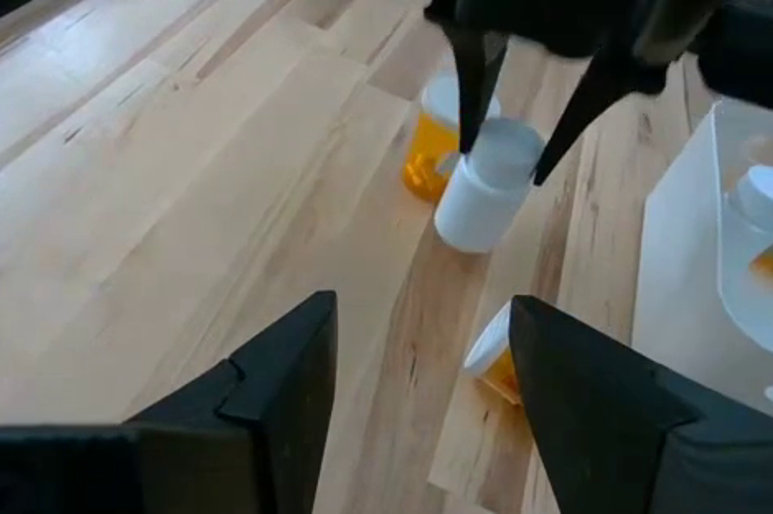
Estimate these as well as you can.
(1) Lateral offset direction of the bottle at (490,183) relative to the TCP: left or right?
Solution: Right.
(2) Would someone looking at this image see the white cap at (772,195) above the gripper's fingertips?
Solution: Yes.
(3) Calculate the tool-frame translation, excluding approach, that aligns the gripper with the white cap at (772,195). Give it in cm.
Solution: 21 cm to the right and 3 cm down.
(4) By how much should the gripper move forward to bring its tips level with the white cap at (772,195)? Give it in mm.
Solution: 194 mm.
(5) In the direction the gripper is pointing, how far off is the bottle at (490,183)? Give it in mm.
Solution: 161 mm.
